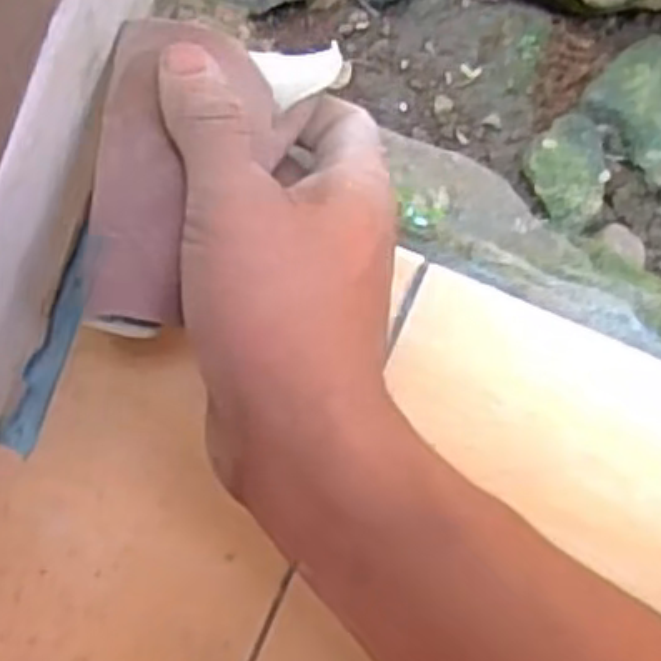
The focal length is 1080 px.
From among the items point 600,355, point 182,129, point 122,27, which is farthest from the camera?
point 600,355

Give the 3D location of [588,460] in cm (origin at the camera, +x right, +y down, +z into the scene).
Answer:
(9.5, 4.8, 40.4)

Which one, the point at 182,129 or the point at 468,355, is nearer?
the point at 182,129

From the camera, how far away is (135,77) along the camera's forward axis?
0.329 metres

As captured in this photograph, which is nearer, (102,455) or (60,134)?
(60,134)

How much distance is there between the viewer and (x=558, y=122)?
2.640ft

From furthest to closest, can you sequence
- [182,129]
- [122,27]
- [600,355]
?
[600,355] > [122,27] > [182,129]

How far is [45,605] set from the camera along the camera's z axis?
412 mm

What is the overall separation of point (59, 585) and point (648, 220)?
568 millimetres

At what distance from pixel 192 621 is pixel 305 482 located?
16.3cm

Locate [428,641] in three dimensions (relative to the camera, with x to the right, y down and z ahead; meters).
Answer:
(0.025, 0.080, 0.277)

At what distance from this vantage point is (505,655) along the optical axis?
0.876 feet

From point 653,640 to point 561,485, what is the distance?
5.66 inches

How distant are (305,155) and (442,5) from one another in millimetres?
501

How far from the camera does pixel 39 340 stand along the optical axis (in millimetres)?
386

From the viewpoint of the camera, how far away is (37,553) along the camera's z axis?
409 mm

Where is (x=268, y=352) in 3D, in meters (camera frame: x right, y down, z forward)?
(-0.016, 0.006, 0.278)

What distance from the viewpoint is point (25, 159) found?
0.298 m

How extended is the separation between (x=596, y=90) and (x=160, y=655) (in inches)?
22.10

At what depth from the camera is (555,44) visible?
32.25 inches

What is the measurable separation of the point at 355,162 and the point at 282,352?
0.079m

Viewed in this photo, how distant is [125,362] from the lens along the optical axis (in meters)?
0.401

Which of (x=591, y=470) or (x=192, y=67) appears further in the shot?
(x=591, y=470)
